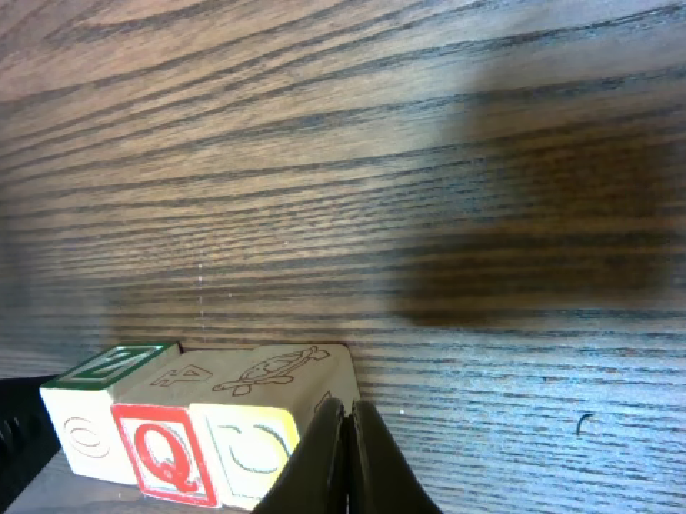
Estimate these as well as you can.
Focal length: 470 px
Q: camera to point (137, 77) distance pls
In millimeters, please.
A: 126
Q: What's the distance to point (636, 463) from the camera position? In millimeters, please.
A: 102
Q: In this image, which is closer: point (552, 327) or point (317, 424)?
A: point (317, 424)
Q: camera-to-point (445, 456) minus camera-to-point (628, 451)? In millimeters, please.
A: 20
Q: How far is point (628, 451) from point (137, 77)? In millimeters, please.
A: 153
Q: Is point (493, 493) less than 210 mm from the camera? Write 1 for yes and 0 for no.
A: 1
